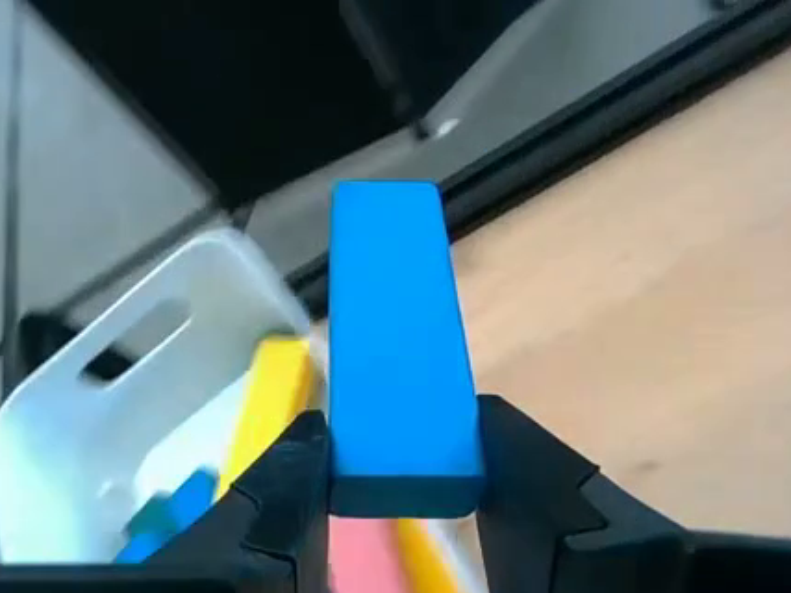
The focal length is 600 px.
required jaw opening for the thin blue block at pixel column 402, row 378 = 2.3 cm
